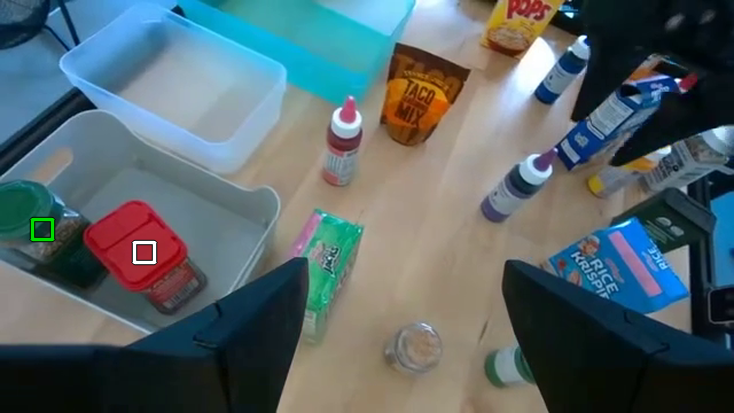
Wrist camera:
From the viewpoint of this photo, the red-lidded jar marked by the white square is 10.5 inches away.
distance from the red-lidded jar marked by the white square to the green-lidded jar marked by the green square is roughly 2.4 inches
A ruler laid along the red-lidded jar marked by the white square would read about 3.8 inches.
